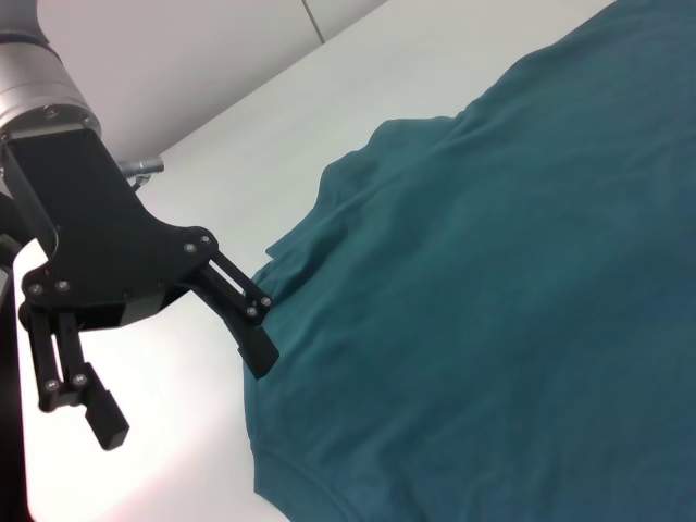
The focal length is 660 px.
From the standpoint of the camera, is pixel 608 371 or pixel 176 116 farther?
pixel 176 116

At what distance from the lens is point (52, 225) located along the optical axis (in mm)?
295

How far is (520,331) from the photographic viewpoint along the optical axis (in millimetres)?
374

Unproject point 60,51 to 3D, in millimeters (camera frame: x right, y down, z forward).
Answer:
(-304, -219, 687)

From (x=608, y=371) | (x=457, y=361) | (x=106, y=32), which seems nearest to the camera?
(x=608, y=371)

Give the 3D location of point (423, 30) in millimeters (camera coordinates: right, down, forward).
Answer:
(72, -245, 698)

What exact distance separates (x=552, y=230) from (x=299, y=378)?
187 millimetres

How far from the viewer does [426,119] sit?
574mm

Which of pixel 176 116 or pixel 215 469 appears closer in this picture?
pixel 215 469

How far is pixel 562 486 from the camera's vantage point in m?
0.309

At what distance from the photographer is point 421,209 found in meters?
0.464

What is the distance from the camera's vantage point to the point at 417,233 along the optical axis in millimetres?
455

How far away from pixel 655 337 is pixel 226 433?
0.260 metres

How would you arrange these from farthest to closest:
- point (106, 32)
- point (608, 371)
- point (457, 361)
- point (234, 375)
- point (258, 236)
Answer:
point (106, 32) → point (258, 236) → point (234, 375) → point (457, 361) → point (608, 371)

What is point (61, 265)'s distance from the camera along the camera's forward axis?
0.945ft

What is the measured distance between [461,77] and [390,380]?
0.322m

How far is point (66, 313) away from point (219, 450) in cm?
16.7

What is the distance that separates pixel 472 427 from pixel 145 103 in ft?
1.897

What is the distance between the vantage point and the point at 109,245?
30.0 centimetres

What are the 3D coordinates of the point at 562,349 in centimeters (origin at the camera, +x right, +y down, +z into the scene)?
(11.1, 4.6, 35.4)

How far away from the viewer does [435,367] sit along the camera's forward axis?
385mm

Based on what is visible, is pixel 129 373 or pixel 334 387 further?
pixel 129 373

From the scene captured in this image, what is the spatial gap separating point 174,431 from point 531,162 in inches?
12.06
